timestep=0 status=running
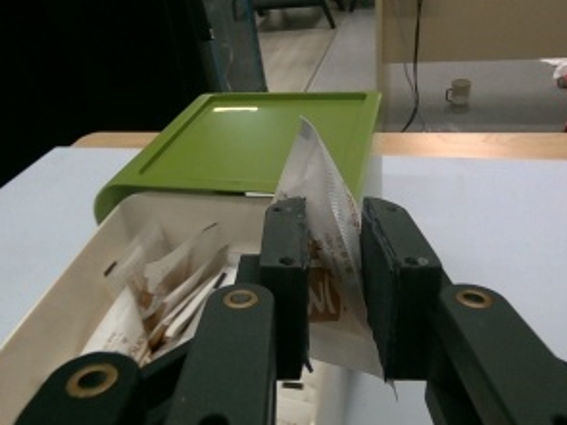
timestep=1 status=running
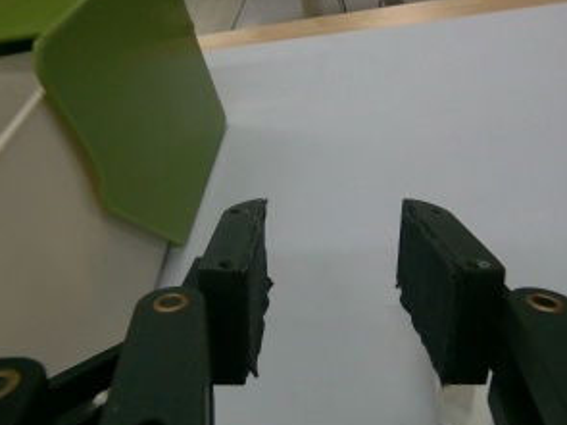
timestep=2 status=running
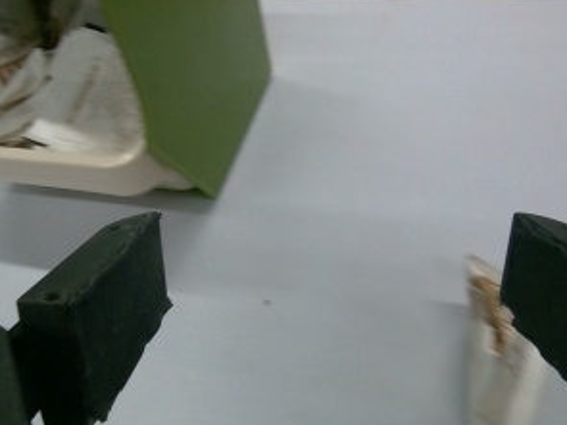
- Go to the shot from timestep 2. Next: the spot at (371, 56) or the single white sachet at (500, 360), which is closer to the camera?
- The single white sachet at (500, 360)
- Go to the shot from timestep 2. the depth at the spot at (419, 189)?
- 21.3 centimeters
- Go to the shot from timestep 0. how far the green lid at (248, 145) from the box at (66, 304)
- 12.8 centimeters
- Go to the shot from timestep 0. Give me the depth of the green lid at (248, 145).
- 25.1 centimeters
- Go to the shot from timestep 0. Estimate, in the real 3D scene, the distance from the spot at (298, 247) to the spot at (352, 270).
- 2.0 centimeters
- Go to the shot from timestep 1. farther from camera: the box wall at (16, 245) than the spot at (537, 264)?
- No
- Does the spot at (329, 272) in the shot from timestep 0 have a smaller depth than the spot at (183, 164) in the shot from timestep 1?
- Yes
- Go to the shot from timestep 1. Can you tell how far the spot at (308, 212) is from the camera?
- 24.0 centimeters
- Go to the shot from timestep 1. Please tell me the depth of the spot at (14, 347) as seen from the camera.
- 13.4 centimeters
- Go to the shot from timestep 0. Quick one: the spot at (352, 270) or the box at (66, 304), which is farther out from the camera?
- The box at (66, 304)
